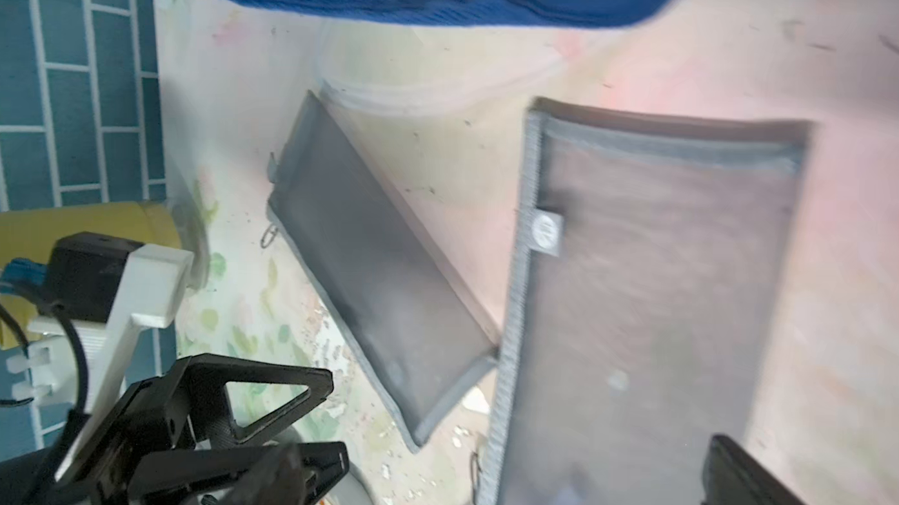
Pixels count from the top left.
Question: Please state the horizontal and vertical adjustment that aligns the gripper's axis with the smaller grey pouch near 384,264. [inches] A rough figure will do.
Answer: left by 3 inches, down by 3 inches

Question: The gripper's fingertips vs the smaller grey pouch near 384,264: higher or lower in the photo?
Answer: lower

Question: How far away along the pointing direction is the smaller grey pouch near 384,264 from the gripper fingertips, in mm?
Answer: ~196 millimetres

